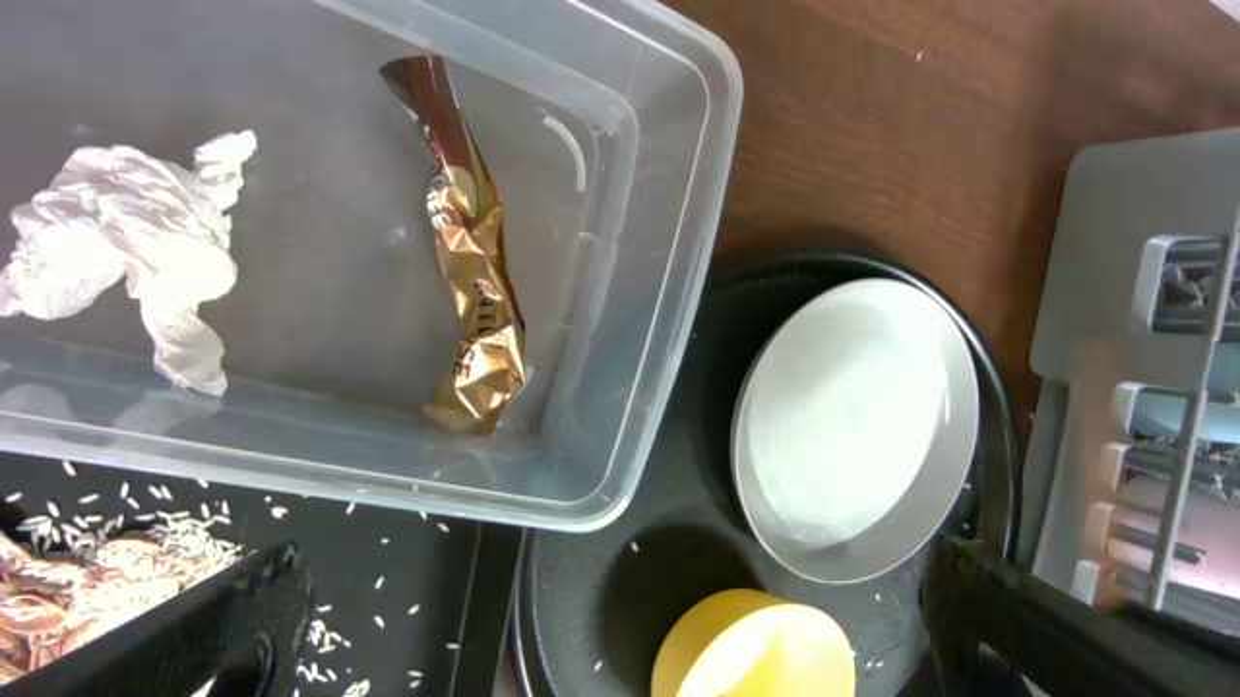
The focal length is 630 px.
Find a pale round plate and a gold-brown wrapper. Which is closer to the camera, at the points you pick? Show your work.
Pale round plate: at (855, 424), depth: about 39.8 cm
Gold-brown wrapper: at (485, 380), depth: about 27.7 cm
Depths: 27.7 < 39.8
Closer to the camera: gold-brown wrapper
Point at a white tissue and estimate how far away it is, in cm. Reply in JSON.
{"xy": [126, 219], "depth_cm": 21.1}
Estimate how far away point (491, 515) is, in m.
0.211
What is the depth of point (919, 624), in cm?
44.2
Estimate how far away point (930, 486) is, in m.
0.417
